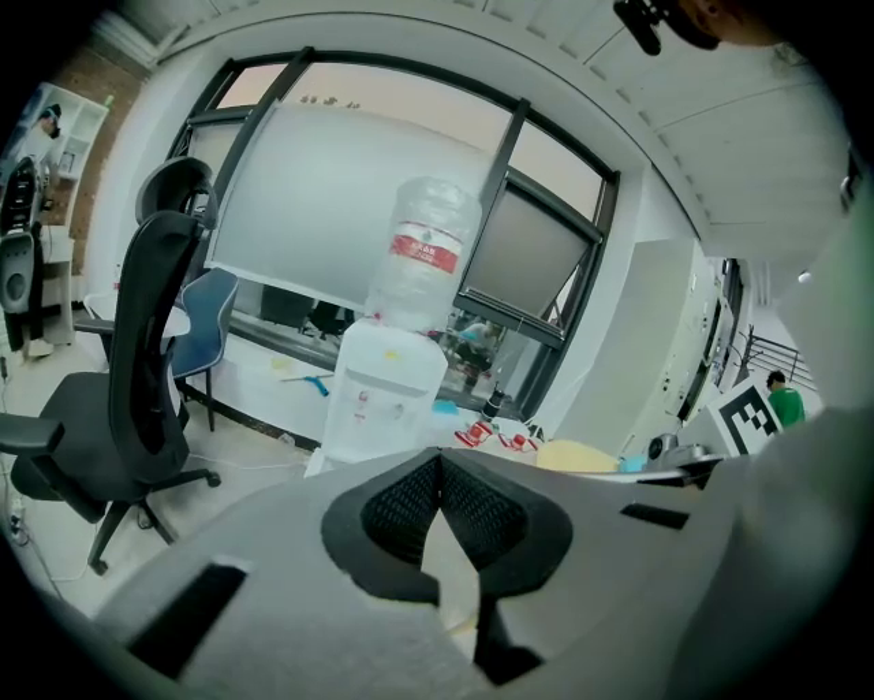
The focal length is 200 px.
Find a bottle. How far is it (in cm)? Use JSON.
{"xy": [434, 218], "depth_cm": 49.6}
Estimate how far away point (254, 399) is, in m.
0.860
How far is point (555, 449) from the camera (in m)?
0.524
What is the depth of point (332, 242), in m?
1.046
